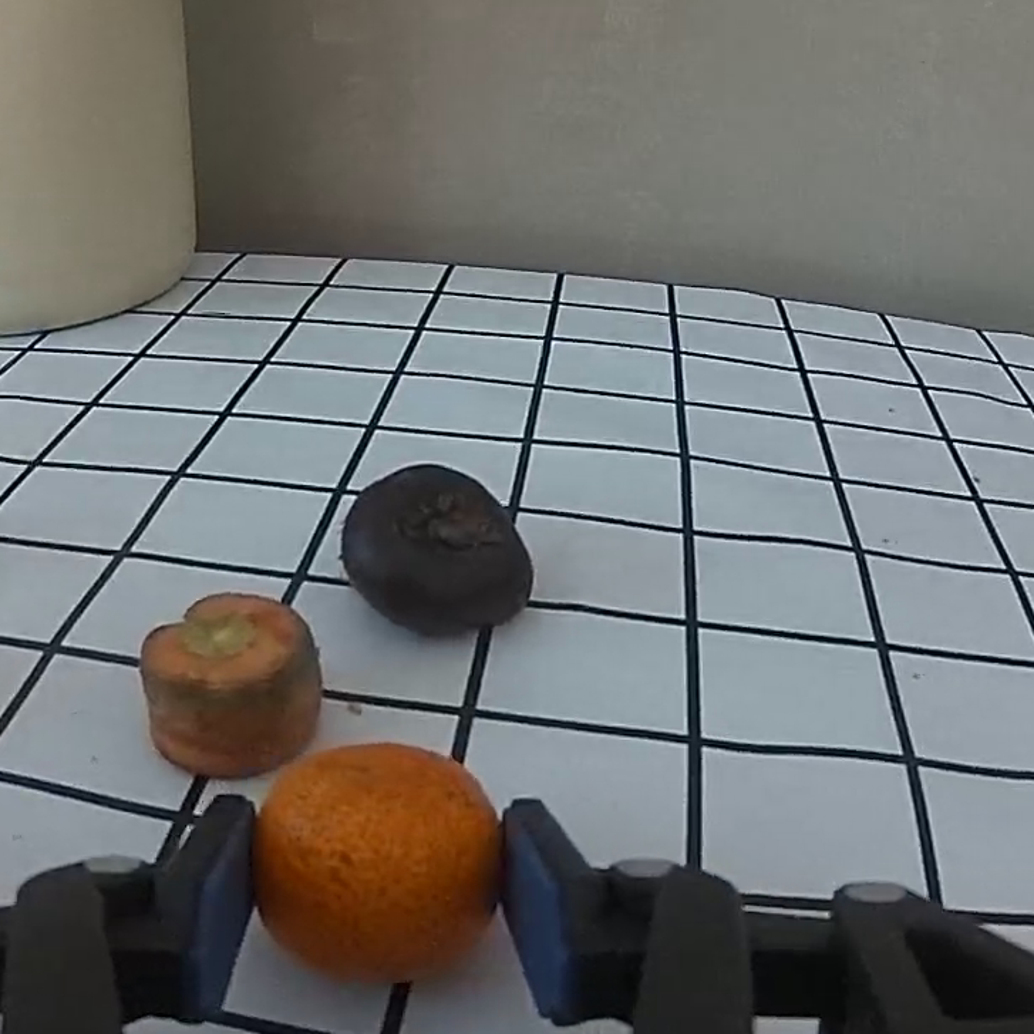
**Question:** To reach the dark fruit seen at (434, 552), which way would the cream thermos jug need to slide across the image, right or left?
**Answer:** right

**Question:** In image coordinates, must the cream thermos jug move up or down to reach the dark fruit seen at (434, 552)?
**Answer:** down

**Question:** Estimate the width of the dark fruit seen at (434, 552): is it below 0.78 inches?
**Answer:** No.

